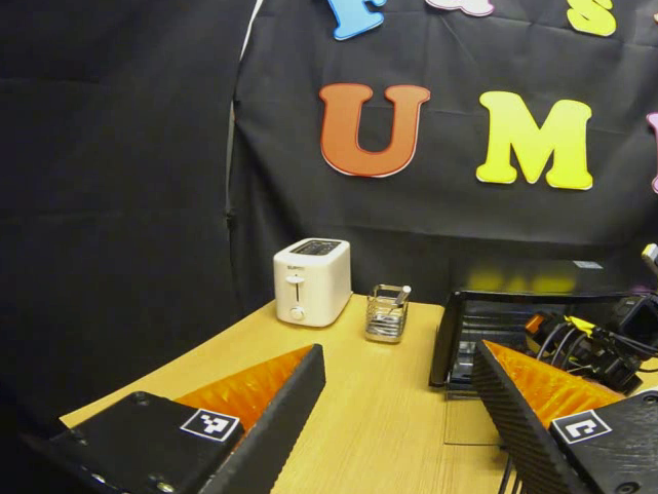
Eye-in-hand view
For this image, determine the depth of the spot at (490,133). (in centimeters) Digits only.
71
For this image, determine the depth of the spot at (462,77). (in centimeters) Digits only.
72
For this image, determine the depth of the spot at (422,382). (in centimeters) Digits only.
43
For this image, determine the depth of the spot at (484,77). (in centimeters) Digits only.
70
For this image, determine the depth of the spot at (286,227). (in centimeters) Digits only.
95
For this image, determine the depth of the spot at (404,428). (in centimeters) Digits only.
34
